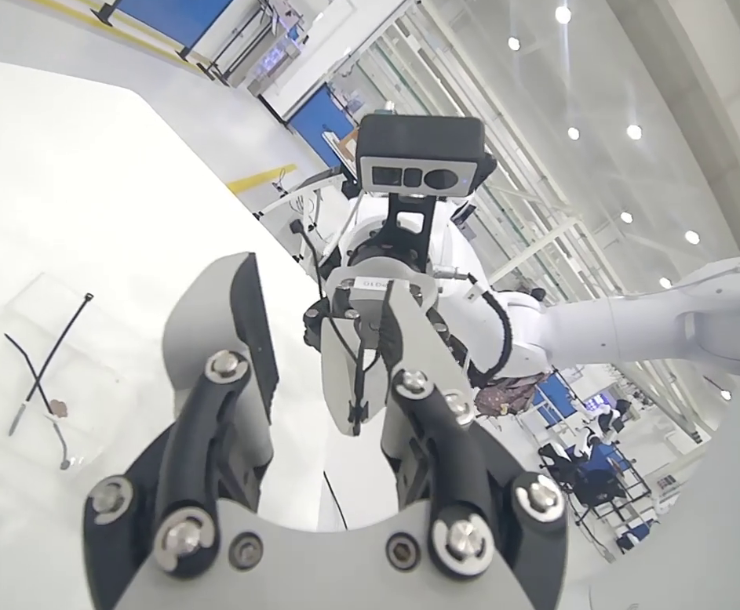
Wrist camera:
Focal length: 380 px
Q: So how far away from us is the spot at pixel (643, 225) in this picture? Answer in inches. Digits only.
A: 199
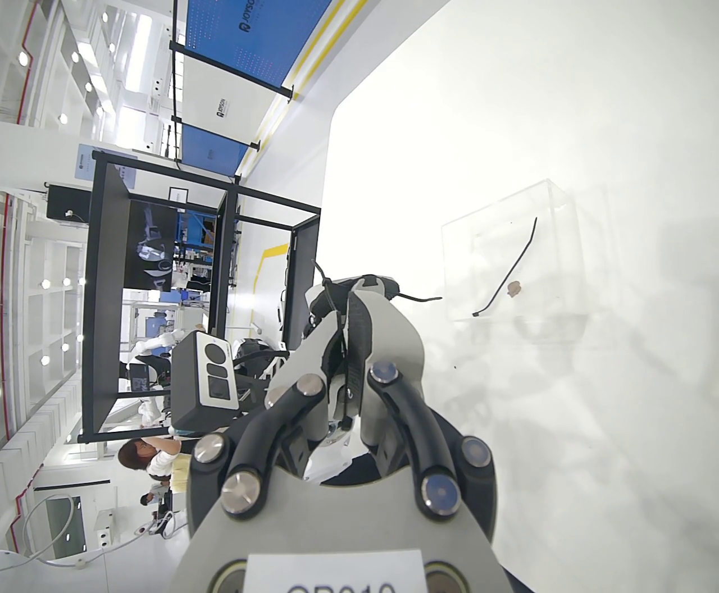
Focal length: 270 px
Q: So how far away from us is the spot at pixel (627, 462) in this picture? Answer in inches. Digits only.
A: 6
